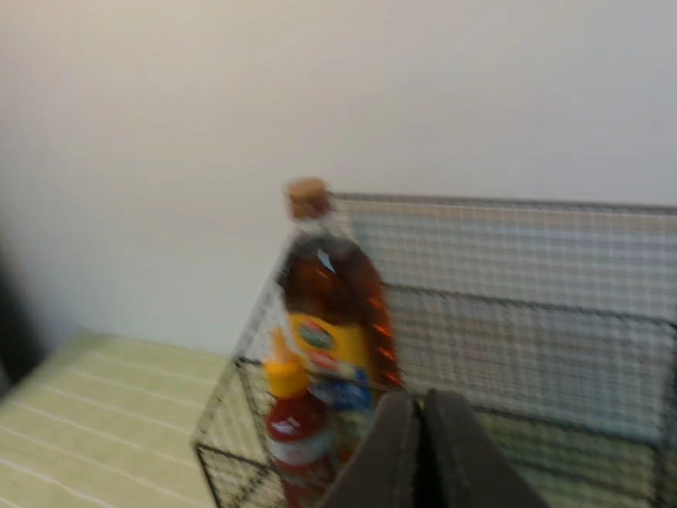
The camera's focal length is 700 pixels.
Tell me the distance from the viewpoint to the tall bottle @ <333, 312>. Estimated at 533 mm.
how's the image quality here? it's pretty blurry and soft, with dim lighting.
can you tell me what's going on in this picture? a dark wire basket holds a big brown bottle and a smaller red one in front of a pale wall, with a dark blurry shape, probably the gripper, at the bottom edge.
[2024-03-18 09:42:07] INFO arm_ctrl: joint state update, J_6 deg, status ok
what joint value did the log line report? J_6 deg
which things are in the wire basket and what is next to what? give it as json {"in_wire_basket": ["large dark brown bottle", "red bottle"], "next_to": [["red bottle", "large dark brown bottle"]]}
